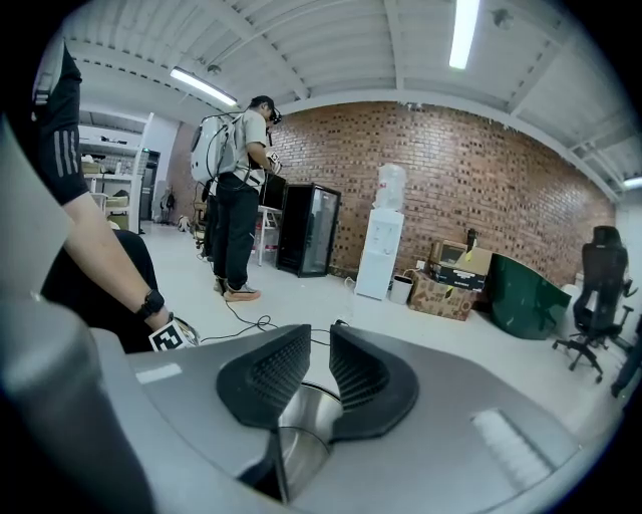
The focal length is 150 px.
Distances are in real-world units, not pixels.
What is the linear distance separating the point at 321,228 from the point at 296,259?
464 mm

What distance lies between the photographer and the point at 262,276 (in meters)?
1.540

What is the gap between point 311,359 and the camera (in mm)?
630

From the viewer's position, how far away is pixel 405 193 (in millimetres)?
1519

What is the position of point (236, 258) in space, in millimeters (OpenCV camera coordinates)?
(-587, 48, 950)

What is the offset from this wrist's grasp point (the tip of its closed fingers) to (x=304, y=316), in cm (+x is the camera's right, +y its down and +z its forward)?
(-11.5, 39.3, 87.4)

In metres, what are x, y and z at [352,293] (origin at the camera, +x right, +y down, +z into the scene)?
(0.305, 0.424, 1.474)

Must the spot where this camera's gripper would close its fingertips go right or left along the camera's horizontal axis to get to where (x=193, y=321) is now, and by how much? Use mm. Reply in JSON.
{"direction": "left", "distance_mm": 727}

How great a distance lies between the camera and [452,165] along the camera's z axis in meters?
1.250

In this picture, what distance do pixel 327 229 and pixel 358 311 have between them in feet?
3.306

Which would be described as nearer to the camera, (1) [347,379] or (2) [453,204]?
(1) [347,379]

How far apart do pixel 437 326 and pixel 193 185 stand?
17.207 ft

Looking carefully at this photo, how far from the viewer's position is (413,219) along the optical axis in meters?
1.521

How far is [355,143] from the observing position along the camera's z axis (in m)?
1.653

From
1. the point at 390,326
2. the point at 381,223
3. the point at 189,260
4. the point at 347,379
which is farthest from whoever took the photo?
the point at 189,260

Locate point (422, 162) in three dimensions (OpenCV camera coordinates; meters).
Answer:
(1.143, -1.017, 1.387)

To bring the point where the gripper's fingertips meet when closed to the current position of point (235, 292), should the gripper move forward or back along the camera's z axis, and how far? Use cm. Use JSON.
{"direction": "forward", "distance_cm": 88.1}

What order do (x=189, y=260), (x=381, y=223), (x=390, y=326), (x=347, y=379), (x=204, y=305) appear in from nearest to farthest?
(x=347, y=379)
(x=204, y=305)
(x=390, y=326)
(x=381, y=223)
(x=189, y=260)

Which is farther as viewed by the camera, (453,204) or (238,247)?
(453,204)

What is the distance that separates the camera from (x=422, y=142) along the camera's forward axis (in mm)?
1342

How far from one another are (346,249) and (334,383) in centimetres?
149.5

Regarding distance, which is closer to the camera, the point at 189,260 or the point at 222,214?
the point at 222,214

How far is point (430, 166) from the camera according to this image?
135.7 cm

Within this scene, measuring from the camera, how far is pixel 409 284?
4.274 ft

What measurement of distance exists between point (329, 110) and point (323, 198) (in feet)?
4.750

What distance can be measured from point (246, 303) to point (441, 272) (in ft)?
5.370

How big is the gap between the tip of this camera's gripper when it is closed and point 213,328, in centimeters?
89.2
